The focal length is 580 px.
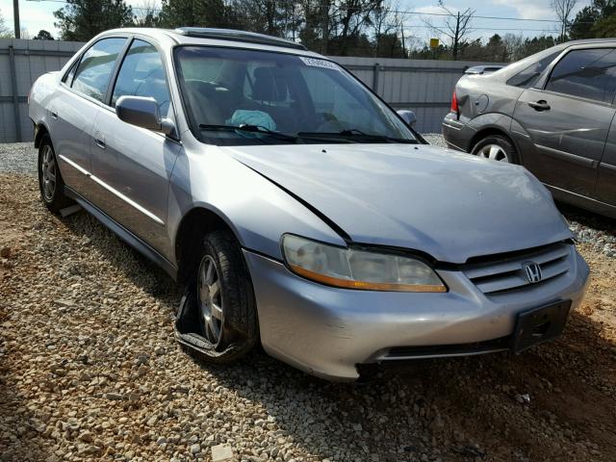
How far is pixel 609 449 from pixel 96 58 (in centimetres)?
427

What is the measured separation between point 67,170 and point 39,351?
198 centimetres

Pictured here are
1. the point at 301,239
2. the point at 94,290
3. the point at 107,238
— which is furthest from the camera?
the point at 107,238

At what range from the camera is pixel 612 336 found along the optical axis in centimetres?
342

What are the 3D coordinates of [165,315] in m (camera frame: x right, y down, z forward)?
(-0.84, 0.49, 3.40)

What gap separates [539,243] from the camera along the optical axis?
2539 millimetres

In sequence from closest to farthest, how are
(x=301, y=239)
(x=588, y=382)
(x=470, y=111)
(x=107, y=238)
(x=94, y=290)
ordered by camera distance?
(x=301, y=239) < (x=588, y=382) < (x=94, y=290) < (x=107, y=238) < (x=470, y=111)

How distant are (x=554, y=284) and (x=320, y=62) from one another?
2271 millimetres

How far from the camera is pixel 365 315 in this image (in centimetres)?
214

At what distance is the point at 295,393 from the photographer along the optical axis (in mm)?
2648

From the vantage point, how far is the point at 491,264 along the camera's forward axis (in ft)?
7.74

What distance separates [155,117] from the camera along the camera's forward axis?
3.05m

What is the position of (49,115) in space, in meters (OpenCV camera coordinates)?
(-2.14, -0.95, 4.80)

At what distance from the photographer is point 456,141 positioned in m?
6.41

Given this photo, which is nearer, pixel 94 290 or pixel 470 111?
pixel 94 290

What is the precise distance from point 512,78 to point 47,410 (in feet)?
17.4

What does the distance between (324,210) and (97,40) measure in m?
3.32

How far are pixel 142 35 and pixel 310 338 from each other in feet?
8.66

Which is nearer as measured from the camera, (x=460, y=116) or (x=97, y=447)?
(x=97, y=447)

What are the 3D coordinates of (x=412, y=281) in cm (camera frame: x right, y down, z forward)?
(40, 19, 222)

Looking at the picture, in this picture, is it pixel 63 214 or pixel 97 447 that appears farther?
pixel 63 214

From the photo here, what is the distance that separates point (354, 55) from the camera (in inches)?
1242

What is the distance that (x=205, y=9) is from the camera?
102 feet
